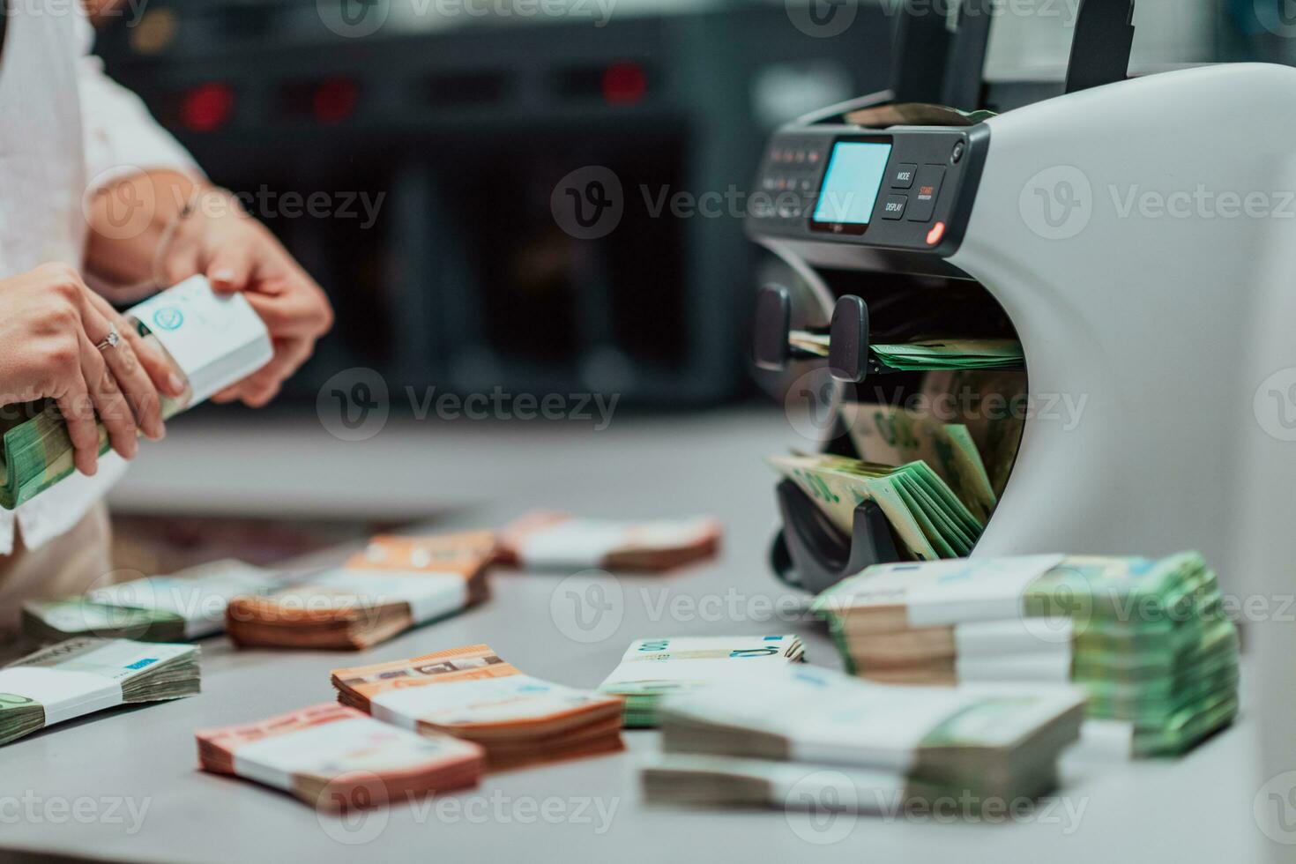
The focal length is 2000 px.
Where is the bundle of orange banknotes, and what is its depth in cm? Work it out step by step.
Position in the image: (484, 705)
Edges: (333, 676), (618, 733)
Apparent size = √((618 − 333)² + (733 − 676)²) = 291 px
True size ≈ 12.5 cm
Depth = focal length × true size ÷ apparent size = 2000 × 12.5 ÷ 291 = 85.9 cm
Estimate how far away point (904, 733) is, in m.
0.773
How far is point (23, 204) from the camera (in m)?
1.089
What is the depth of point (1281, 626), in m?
0.808
